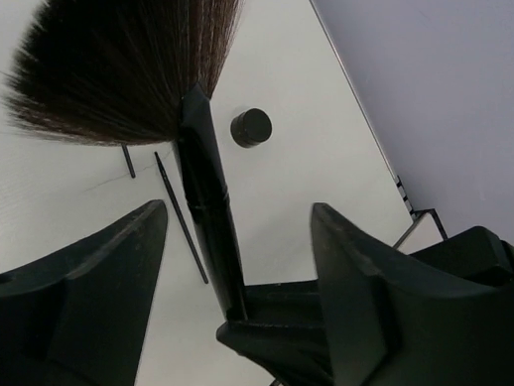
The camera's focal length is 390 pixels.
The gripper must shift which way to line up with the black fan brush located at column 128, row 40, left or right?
left
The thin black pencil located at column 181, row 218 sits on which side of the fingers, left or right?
left
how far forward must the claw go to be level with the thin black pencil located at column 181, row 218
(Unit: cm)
15.0
